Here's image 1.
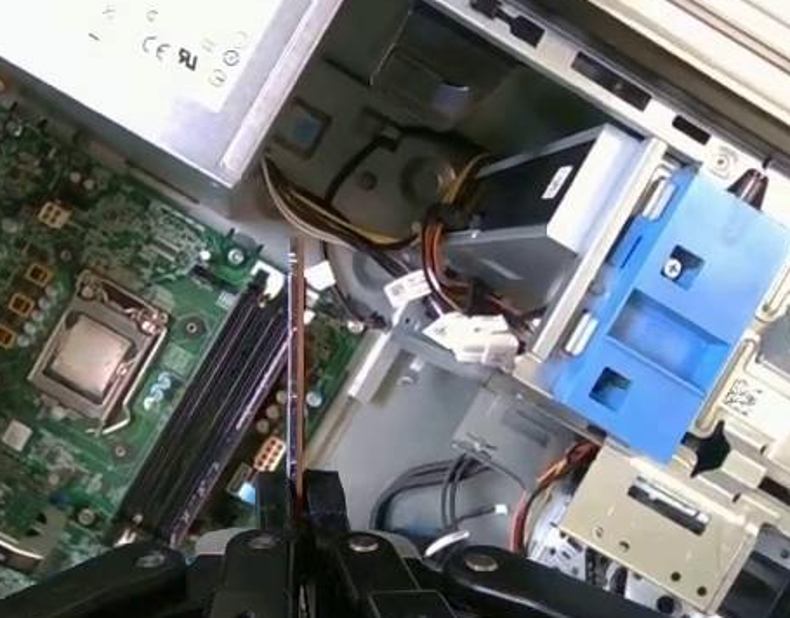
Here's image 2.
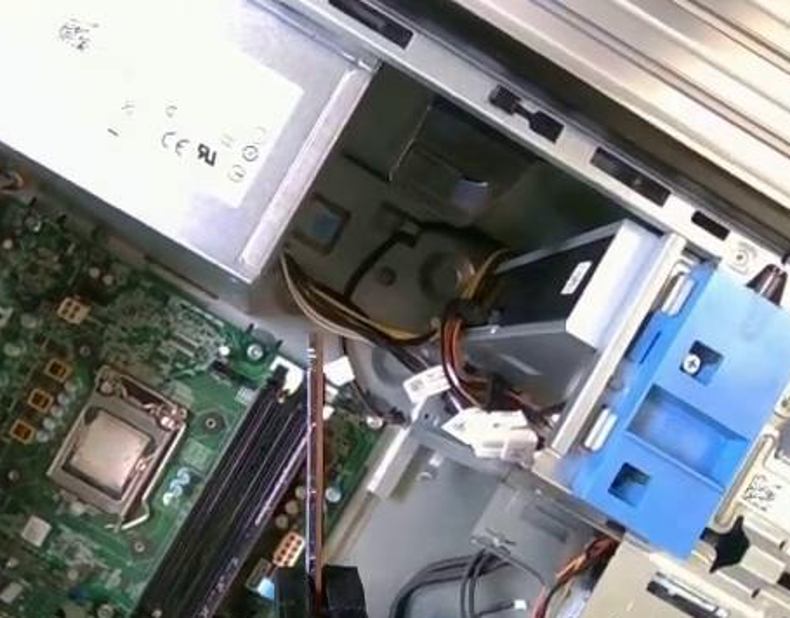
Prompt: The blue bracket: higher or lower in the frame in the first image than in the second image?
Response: higher

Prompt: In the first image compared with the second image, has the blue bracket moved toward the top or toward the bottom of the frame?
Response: toward the top

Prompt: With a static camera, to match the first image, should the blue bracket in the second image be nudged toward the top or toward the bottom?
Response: toward the top

